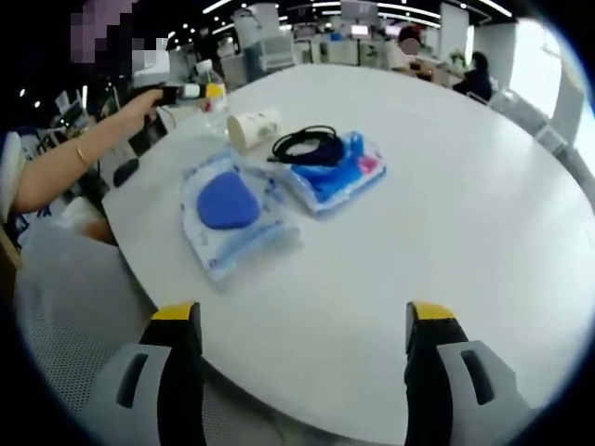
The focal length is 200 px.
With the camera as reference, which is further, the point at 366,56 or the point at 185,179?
the point at 366,56

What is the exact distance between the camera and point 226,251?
0.624 feet

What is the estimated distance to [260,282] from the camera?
18.3 cm

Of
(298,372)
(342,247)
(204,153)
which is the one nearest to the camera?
(298,372)

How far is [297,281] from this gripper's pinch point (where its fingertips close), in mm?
55

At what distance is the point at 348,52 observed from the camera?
2.806 metres

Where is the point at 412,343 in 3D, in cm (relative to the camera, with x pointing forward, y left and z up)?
(7.2, -5.5, -6.1)

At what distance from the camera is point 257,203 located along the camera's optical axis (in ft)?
0.772

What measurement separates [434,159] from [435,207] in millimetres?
118

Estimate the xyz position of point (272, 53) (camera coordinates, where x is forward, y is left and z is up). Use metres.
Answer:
(2.070, 0.413, 2.385)

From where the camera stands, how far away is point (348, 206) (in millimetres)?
228

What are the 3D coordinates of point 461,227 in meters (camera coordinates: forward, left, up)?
(0.189, -0.202, -0.010)

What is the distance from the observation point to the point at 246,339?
149 mm

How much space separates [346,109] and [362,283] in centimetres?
39.6

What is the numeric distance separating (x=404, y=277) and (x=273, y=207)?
0.160 metres

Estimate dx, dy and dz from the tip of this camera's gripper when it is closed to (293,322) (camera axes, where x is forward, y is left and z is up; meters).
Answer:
(0.029, 0.019, -0.036)

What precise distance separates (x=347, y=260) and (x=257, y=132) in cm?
25.2

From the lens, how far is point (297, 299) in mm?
169

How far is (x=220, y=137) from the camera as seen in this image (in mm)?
378

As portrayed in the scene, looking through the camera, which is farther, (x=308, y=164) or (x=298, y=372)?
(x=308, y=164)

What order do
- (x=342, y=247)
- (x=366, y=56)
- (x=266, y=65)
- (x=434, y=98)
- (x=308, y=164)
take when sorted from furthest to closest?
(x=366, y=56) → (x=266, y=65) → (x=434, y=98) → (x=308, y=164) → (x=342, y=247)

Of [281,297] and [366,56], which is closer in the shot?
[281,297]

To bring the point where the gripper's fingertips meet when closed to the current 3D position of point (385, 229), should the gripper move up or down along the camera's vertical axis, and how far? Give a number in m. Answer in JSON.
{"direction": "up", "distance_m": 0.044}

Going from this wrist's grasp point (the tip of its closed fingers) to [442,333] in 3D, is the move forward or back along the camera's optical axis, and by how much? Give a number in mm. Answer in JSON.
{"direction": "back", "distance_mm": 63}

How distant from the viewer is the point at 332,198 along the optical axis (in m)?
0.225

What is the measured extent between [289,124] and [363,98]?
0.830ft

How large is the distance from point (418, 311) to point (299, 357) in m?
0.106
